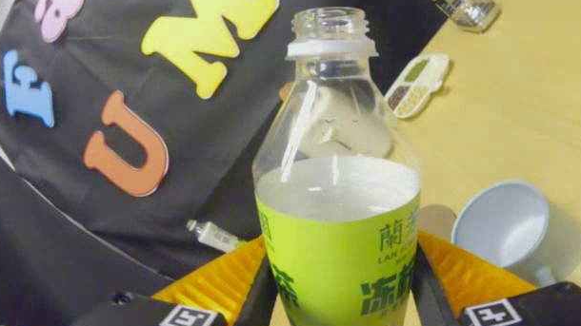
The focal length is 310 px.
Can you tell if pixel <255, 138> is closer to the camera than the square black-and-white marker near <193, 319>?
no
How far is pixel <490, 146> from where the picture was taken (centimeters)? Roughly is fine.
about 33 centimeters
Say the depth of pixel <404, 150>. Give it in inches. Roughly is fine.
about 4 inches
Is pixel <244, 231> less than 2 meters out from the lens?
yes
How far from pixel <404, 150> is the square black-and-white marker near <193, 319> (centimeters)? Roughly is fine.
about 10 centimeters
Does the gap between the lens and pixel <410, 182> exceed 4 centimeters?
yes
